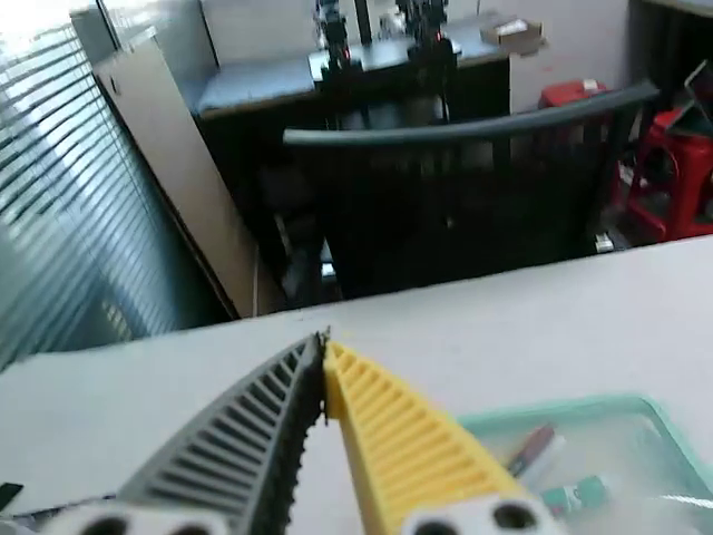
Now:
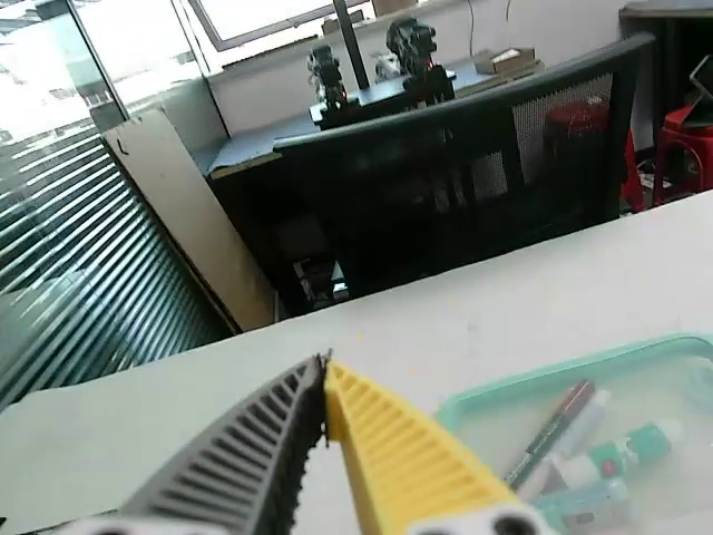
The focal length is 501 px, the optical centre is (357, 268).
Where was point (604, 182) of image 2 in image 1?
[589, 205]
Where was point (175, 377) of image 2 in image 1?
[173, 358]
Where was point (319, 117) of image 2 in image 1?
[319, 76]
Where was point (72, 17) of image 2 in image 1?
out of view
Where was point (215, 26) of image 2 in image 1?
out of view
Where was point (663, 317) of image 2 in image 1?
[621, 372]
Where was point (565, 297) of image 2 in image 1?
[539, 335]
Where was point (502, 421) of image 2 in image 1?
hidden
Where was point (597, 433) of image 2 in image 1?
[551, 477]
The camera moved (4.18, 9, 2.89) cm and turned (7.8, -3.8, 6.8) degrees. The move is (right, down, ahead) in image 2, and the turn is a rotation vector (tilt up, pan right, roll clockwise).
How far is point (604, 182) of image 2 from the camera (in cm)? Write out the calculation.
Same point in image 1: (589, 205)
Lens distortion: small
With the camera's turn undone = (589, 205) rotated by (-7.8, 3.8, -6.8) degrees = (622, 243)
Shift in y = 243 - 182 = 61 px
Pixels from centre = 243 - 268 = -25 px
Depth = (focal length * move down - pixels from centre * move ahead) / shift = (501 * 9 - (-25) * 2.89) / 61 = (4509 - (-72.25)) / 61 = 4581.25 / 61 = 75.1 cm
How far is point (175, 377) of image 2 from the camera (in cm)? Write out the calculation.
Same point in image 1: (173, 358)
Lens distortion: small
With the camera's turn undone = (173, 358) rotated by (-7.8, 3.8, -6.8) degrees = (220, 448)
Shift in y = 448 - 377 = 71 px
Pixels from centre = 448 - 268 = 180 px
Depth = (focal length * move down - pixels from centre * move ahead) / shift = (501 * 9 - 180 * 2.89) / 71 = (4509 - 520.2) / 71 = 3988.8 / 71 = 56.2 cm
